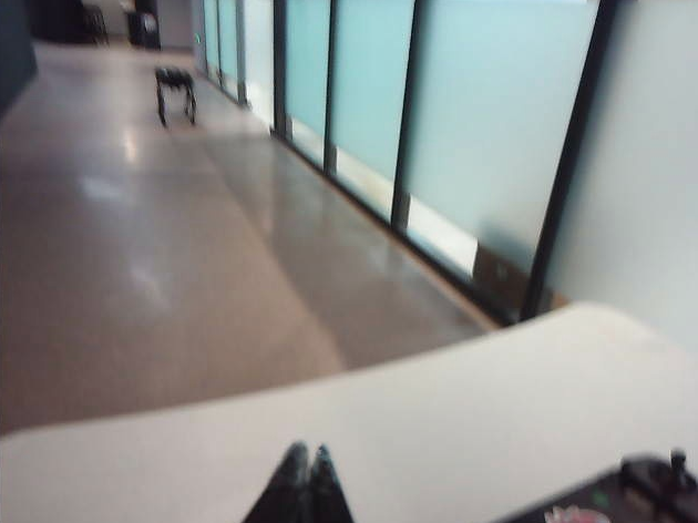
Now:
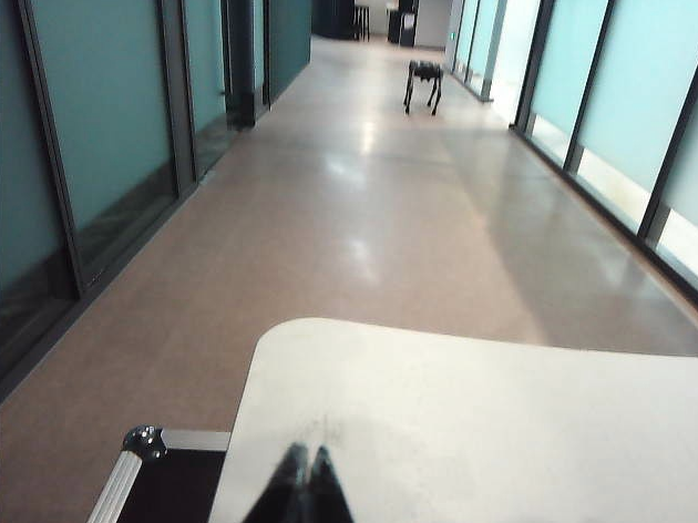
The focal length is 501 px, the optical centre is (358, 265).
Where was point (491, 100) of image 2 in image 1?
[248, 103]
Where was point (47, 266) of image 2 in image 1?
out of view
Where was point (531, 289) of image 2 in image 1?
[311, 290]
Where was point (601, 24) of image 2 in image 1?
[328, 29]
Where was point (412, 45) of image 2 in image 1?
[159, 48]
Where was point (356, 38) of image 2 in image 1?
[92, 41]
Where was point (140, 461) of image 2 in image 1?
out of view
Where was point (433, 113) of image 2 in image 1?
[192, 122]
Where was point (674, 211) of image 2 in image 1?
[413, 196]
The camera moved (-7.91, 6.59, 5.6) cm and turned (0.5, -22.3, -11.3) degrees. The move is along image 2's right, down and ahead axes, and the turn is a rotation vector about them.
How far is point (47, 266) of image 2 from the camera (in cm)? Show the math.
Match in image 1: out of view, so can't triangulate
Depth ≈ 137.0 cm
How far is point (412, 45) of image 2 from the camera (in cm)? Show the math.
Match in image 1: (159, 48)
Lens distortion: small
Corrected for the turn = (159, 48) rotated by (-0.5, 22.3, 11.3) degrees = (405, 51)
Shift in x = 405 - 412 = -7 px, too small to triangulate
Depth ≈ 718.7 cm
